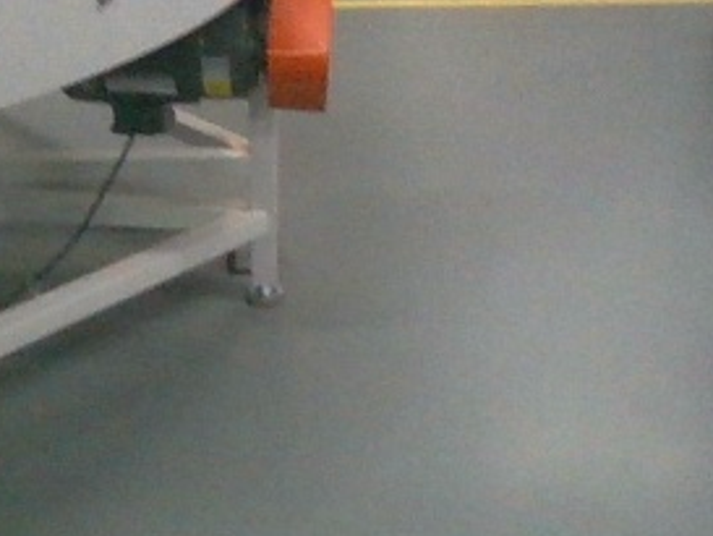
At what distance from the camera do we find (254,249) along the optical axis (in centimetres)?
177.9

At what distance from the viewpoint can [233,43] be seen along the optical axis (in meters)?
1.420

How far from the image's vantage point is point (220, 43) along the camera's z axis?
1.420 m

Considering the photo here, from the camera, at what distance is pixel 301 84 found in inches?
56.67

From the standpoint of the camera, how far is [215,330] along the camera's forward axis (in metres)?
1.757
